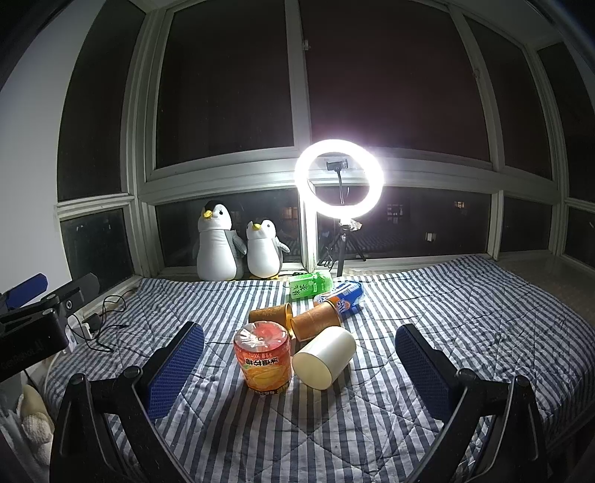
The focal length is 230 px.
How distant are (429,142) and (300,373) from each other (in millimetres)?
948

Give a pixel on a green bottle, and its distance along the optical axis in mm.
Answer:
(309, 284), 644 mm

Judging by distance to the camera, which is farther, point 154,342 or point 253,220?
point 253,220

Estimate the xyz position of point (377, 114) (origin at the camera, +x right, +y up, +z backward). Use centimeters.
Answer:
(30.7, 56.2, -73.2)

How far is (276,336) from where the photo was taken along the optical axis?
334 mm

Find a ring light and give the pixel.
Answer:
(339, 178)

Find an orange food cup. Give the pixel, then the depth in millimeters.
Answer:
(262, 356), 301 millimeters

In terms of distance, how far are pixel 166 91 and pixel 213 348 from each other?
106.4cm

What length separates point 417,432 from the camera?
0.219m

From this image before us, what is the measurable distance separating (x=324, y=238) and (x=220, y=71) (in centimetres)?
84.7

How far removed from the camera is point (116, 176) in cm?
71.8

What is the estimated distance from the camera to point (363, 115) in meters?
0.738

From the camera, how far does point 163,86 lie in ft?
2.269

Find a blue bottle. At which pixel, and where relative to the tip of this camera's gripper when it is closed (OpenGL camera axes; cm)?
(344, 295), offset (11.0, -5.4, -40.8)

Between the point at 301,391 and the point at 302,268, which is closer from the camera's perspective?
the point at 301,391

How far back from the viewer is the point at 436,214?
85.4 centimetres

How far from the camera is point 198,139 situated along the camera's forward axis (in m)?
0.776

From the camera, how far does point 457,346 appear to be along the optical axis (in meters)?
0.370

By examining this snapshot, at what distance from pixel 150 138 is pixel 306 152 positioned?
712 mm

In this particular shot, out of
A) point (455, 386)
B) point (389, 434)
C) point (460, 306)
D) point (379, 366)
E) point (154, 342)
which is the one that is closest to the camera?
point (455, 386)

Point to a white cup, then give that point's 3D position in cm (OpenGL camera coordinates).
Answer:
(324, 357), at (3.9, -14.8, -31.8)

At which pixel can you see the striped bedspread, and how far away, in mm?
[427, 320], 480 mm

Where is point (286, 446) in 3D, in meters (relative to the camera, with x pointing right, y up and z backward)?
(-0.016, -0.251, -0.230)
